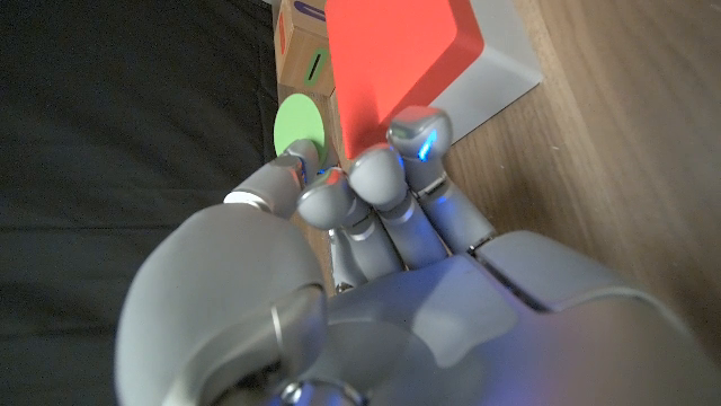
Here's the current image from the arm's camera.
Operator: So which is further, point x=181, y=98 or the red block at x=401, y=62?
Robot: It would be point x=181, y=98.
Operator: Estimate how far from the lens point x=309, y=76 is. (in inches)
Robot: It's about 15.1 inches away.
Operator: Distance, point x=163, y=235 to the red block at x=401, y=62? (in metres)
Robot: About 0.641 metres.
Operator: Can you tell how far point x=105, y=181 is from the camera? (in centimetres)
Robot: Looks like 55.0 centimetres.
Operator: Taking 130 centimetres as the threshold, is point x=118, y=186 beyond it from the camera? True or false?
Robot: false
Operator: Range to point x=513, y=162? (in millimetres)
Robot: 166 millimetres from the camera.
